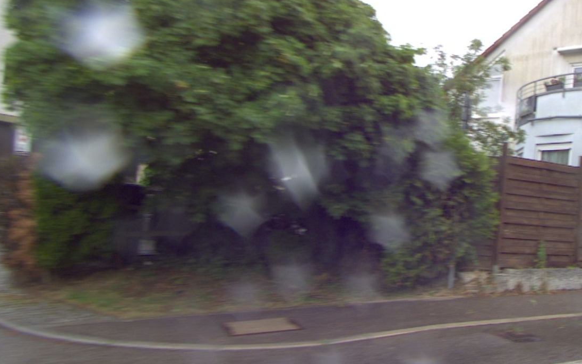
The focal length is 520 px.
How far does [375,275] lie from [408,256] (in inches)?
34.7

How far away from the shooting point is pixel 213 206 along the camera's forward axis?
6.81m

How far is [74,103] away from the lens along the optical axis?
6.29 metres

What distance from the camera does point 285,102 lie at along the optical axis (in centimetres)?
592

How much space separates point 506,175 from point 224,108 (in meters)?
4.92

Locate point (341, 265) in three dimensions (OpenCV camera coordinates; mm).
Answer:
(816, 1290, 8288)

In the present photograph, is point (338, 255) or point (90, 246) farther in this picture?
point (338, 255)

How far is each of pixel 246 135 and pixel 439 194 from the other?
3.22m

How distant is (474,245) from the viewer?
26.7ft

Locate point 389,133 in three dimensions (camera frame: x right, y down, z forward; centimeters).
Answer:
(134, -63, 701)

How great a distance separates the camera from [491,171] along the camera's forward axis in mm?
7647

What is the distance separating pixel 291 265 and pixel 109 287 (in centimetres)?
258

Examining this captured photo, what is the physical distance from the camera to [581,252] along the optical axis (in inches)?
347

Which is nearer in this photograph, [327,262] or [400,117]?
[400,117]

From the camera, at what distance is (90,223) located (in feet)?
24.3

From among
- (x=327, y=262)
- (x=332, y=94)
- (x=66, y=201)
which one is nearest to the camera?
(x=332, y=94)

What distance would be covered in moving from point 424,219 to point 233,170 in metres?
2.79

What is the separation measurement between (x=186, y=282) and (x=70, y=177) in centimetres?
196

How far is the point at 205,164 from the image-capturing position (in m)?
7.03

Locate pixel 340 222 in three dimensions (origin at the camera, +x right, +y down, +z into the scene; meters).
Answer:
(0.84, 0.66, 8.73)

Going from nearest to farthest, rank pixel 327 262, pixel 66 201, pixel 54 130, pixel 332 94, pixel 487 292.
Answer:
pixel 54 130 < pixel 332 94 < pixel 66 201 < pixel 487 292 < pixel 327 262

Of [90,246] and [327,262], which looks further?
[327,262]

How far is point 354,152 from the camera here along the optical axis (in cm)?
651
